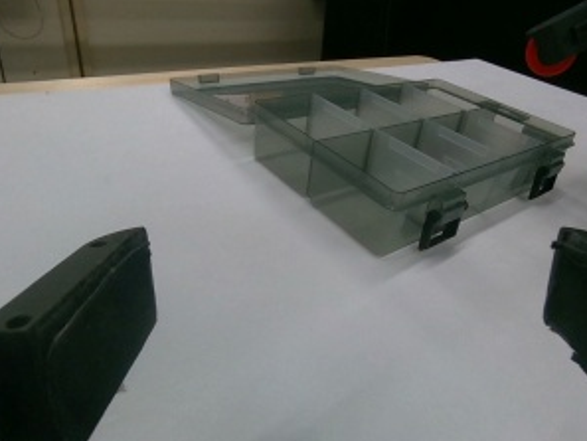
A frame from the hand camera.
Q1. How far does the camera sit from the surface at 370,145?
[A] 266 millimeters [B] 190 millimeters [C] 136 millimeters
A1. A

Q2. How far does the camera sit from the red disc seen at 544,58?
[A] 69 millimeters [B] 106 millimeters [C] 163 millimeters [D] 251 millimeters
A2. D

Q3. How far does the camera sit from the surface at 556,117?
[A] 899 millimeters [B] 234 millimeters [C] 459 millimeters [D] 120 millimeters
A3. C

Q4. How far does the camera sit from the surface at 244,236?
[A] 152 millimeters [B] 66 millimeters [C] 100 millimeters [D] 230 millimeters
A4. D

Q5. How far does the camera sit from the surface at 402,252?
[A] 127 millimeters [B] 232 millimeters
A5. B

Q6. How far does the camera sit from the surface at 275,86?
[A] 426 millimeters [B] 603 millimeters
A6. A

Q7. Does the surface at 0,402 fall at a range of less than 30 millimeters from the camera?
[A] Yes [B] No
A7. B

